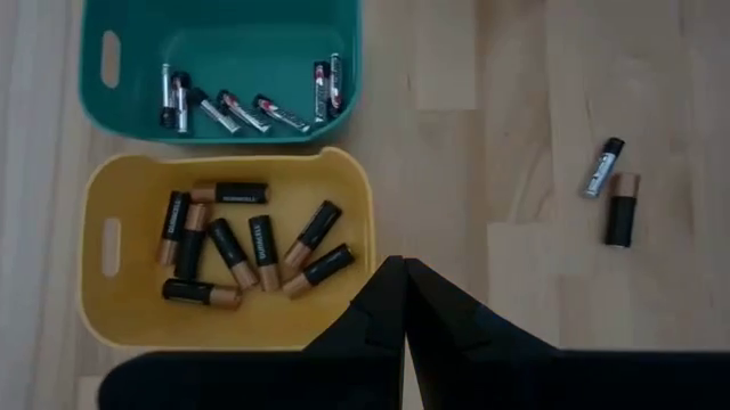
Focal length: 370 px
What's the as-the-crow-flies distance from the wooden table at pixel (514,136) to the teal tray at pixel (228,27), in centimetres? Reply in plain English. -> About 21 centimetres, straight-line.
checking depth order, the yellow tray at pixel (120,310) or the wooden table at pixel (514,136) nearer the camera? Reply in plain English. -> The yellow tray.
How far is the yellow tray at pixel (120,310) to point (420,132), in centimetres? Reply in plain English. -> Around 21 centimetres.
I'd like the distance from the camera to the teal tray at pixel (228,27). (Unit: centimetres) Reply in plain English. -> That's 26 centimetres.
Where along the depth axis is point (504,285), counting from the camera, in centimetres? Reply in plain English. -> Depth: 24 centimetres.
